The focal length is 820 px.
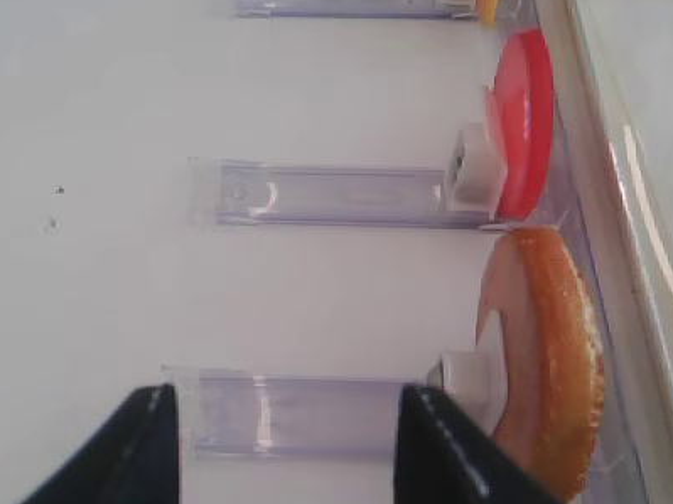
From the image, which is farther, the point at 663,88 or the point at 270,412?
the point at 663,88

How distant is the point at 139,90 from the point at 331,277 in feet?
0.492

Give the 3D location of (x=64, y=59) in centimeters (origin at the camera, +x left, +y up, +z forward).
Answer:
(14.2, 10.1, 42.2)

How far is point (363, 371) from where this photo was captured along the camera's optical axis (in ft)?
1.040

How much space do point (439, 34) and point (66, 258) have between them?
22.0 cm

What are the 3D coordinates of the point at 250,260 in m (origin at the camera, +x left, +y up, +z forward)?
(0.037, -0.004, 0.349)

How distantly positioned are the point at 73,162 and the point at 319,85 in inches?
4.96

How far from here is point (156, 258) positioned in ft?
1.148

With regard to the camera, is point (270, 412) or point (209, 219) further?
point (209, 219)

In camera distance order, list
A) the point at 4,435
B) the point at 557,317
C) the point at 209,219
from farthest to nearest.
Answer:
1. the point at 209,219
2. the point at 4,435
3. the point at 557,317

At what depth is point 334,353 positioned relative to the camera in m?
0.322

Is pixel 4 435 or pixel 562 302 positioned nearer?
pixel 562 302

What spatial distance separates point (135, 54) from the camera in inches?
16.73

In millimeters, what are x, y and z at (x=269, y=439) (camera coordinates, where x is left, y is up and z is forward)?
(25, -68, 303)

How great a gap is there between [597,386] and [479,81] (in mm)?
229

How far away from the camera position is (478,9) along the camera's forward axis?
1.399 ft

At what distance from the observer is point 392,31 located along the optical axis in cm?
43.2

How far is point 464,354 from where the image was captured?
0.271 meters

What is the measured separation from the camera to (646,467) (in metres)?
0.290

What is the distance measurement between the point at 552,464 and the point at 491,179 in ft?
0.456

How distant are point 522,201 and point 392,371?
0.274 ft

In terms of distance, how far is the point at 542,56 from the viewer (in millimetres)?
308

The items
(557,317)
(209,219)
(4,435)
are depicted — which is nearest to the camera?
(557,317)
